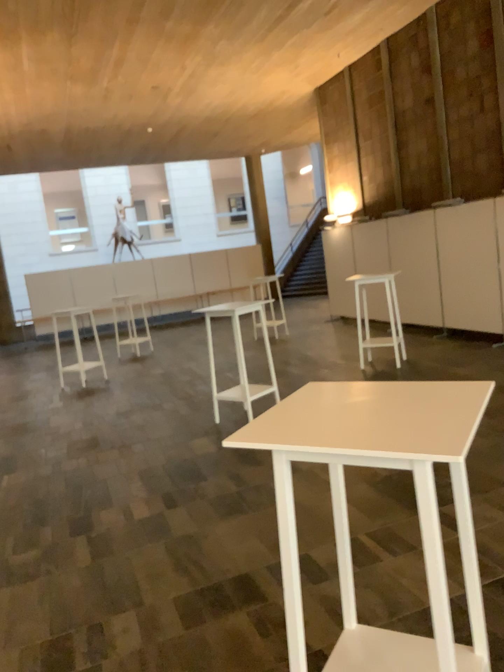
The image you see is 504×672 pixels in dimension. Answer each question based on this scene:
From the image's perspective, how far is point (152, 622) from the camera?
2.66m

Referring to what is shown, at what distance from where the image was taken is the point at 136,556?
10.7 ft

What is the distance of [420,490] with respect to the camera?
1330 mm

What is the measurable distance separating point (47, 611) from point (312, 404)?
208 centimetres

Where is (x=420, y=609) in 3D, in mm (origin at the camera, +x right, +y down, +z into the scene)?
(750, 1242, 2504)

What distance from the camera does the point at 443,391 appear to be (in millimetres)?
1609

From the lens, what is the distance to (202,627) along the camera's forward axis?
257cm

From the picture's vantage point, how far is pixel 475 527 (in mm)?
2932

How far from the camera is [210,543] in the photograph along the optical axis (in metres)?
3.28

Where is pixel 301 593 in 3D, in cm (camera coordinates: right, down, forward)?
(23, 119, 255)

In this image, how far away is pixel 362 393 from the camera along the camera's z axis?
5.46 ft

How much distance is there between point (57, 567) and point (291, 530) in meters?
2.33

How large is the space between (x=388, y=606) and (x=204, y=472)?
209 cm

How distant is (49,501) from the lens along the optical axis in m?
4.25

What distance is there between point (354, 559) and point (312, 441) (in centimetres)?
179

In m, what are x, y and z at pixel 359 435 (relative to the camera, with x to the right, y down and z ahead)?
(0.27, 0.26, 1.38)
